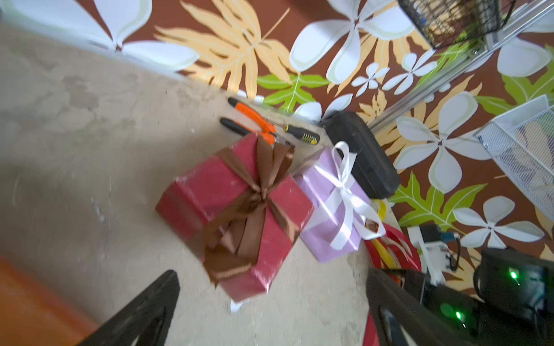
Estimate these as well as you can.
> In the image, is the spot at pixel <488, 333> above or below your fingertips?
Below.
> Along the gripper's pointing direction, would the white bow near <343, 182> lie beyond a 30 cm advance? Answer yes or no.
No.
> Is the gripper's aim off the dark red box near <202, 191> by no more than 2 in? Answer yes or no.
No.
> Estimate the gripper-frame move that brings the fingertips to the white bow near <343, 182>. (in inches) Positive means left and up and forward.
(-4.5, -2.9, 8.7)
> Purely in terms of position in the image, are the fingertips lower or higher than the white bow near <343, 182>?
Lower.
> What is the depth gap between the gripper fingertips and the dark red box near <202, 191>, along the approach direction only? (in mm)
93
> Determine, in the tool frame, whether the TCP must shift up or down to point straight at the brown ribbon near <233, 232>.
down
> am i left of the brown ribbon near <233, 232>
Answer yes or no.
No.
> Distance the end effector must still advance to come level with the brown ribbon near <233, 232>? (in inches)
2.9
